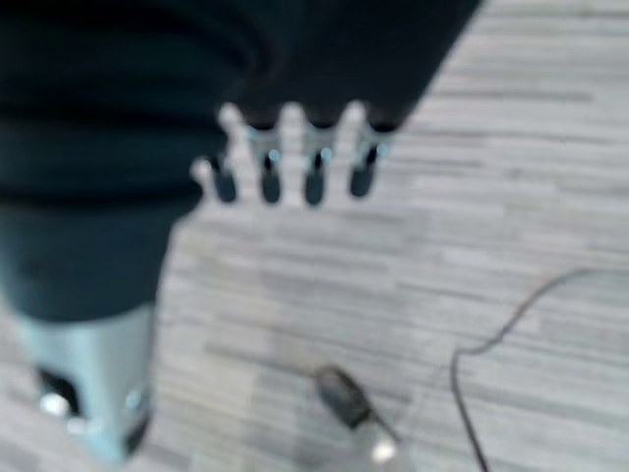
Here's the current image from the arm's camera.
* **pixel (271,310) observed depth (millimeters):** 671
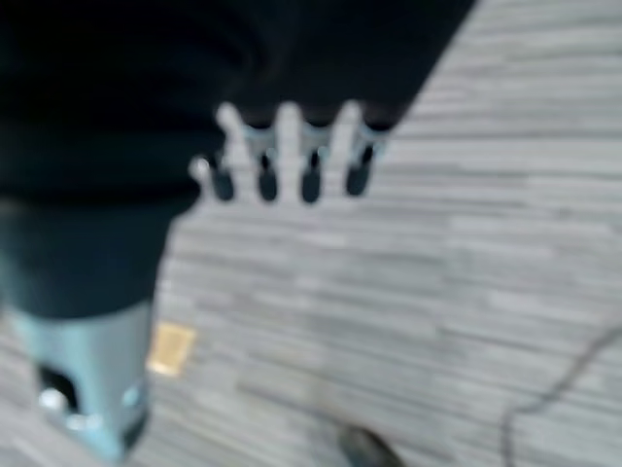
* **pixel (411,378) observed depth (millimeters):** 566
